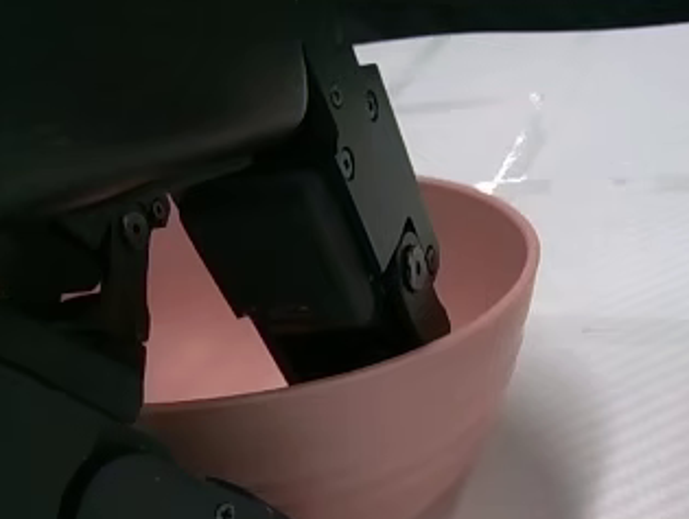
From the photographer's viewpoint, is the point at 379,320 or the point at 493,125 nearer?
the point at 379,320

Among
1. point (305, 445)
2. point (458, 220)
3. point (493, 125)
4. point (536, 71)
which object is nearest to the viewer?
point (305, 445)

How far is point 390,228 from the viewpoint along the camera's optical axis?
0.136 metres

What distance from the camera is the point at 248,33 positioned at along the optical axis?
9.0 cm

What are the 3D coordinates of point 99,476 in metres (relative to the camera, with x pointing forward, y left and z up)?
(0.097, 0.028, -0.025)

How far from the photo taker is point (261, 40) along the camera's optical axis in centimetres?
9.2

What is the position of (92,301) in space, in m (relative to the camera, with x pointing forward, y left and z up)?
(0.132, 0.038, -0.006)

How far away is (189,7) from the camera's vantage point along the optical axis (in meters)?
0.083

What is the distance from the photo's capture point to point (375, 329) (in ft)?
0.460

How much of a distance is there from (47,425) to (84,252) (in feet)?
0.134

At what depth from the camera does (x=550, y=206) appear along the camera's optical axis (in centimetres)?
29.7

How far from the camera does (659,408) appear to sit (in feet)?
0.637

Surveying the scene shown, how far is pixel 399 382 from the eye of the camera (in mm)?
134

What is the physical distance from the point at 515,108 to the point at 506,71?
55 millimetres

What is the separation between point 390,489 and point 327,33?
0.243 ft

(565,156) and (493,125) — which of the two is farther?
(493,125)

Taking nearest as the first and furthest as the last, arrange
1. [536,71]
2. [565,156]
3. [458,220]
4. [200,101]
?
[200,101] → [458,220] → [565,156] → [536,71]

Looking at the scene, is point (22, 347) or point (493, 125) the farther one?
point (493, 125)

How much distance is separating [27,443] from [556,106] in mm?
325

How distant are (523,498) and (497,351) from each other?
4.4 cm

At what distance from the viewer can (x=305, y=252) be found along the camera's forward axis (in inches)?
5.14

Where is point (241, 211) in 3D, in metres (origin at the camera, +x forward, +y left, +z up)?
(0.129, 0.015, 0.007)
